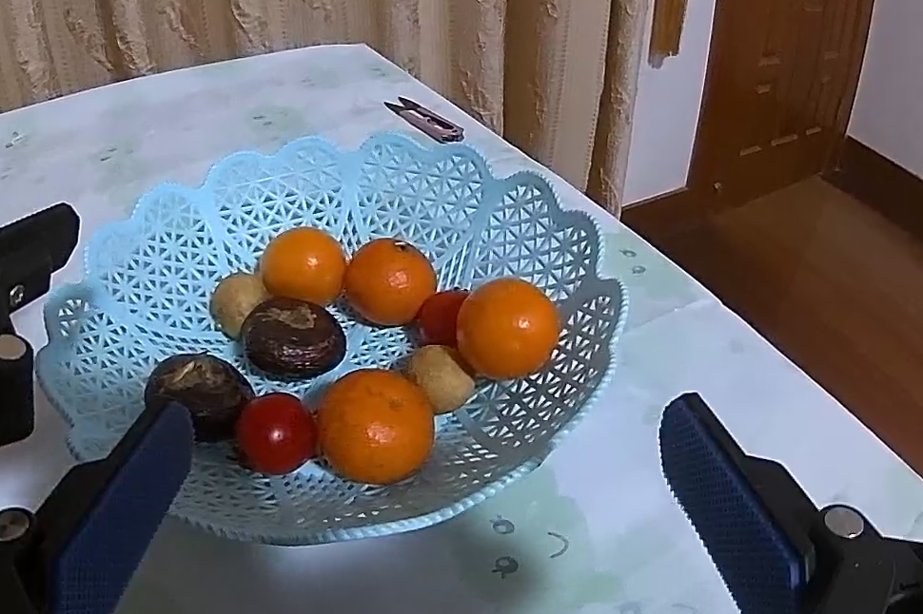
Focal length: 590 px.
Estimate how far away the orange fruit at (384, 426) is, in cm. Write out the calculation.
True span ≈ 3.7 cm
Edge pixels: (317, 426), (433, 426)
Span in pixels = 433 − 317 = 116 px
Distance = focal length × true span ÷ span in pixels = 590 × 3.7 ÷ 116 = 18.8 cm
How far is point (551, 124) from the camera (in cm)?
99.3
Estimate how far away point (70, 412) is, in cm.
15.6
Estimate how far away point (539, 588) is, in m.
0.156
